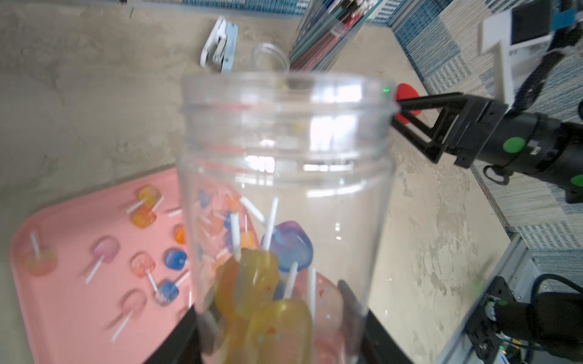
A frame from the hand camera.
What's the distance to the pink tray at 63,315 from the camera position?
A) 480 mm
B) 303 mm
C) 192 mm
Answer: C) 192 mm
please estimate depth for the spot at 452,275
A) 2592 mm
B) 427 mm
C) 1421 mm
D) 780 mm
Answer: B) 427 mm
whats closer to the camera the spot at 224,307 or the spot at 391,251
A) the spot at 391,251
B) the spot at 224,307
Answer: B) the spot at 224,307
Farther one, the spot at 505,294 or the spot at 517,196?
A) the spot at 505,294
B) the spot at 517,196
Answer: B) the spot at 517,196
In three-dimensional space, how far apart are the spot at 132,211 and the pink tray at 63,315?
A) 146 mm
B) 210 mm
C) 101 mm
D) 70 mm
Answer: C) 101 mm
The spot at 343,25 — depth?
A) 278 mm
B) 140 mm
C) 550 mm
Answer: A) 278 mm
